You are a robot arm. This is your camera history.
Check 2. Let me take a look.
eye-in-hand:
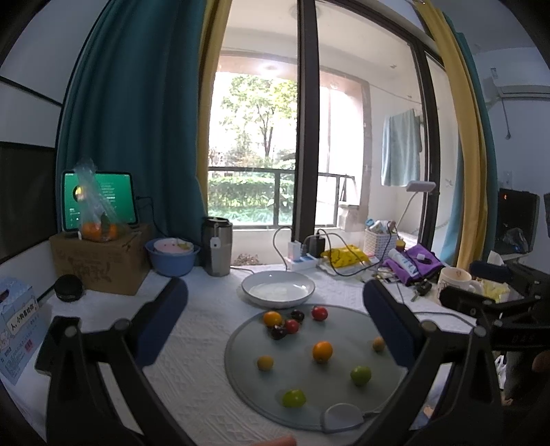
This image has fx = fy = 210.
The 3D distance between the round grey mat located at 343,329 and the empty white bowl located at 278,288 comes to 210 mm.
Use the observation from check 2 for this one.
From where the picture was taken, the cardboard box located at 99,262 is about 358 mm away.
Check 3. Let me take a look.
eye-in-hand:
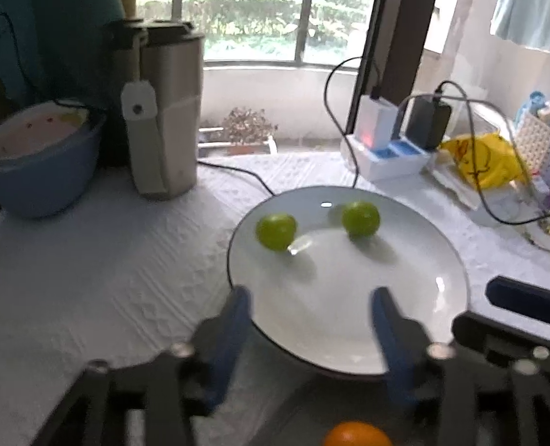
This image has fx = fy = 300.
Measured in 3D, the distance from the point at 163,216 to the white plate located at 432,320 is 238 mm.
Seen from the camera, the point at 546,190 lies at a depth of 296 mm.
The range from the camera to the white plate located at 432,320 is 181 mm.
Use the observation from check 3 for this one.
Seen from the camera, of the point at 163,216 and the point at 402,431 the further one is the point at 163,216.
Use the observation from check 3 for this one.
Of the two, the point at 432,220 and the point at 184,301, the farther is the point at 432,220.
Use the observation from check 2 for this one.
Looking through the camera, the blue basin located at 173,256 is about 492 mm away.
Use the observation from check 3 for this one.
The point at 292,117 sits 1758 mm from the camera.
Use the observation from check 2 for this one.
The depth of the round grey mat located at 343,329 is 354 mm.
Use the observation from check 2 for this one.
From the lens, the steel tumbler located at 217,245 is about 546 mm away.
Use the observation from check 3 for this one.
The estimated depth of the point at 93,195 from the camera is 272 mm.
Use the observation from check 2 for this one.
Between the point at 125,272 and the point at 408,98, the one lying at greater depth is the point at 408,98.
